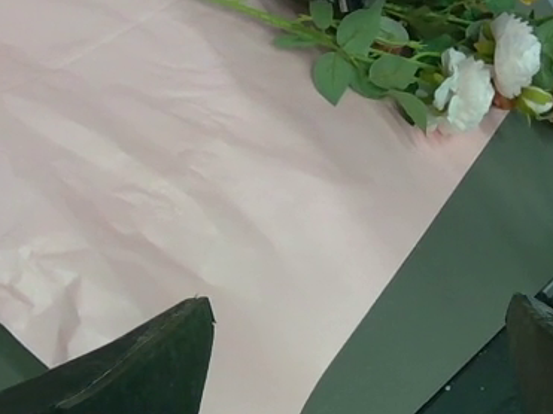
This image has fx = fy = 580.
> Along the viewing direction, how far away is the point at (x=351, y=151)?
Approximately 478 millimetres
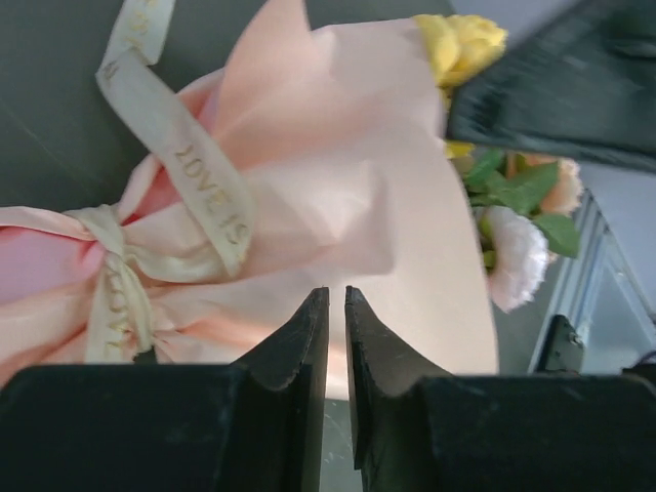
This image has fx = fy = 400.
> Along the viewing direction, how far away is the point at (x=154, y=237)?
Approximately 162 millimetres
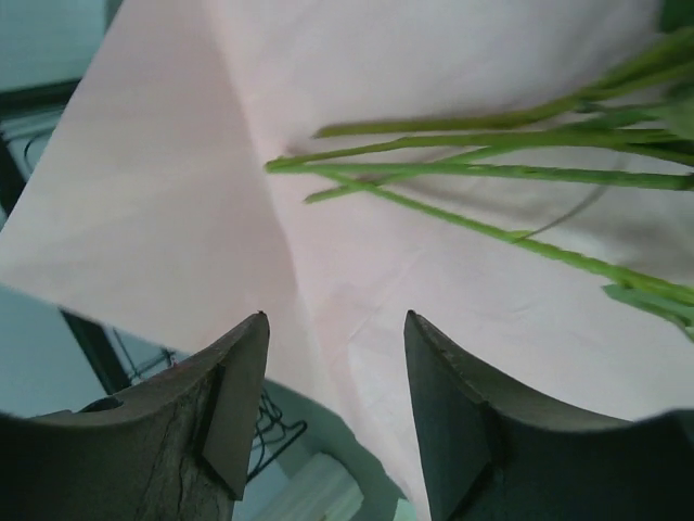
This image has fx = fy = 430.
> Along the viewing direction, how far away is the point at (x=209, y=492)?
Approximately 80 millimetres
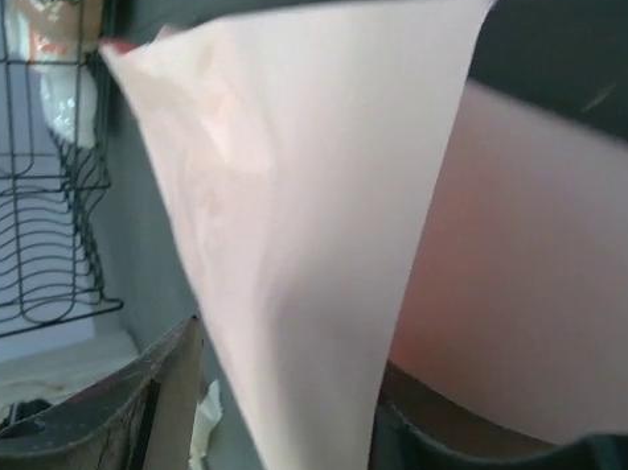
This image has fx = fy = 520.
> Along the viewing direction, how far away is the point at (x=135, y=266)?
Approximately 566 millimetres
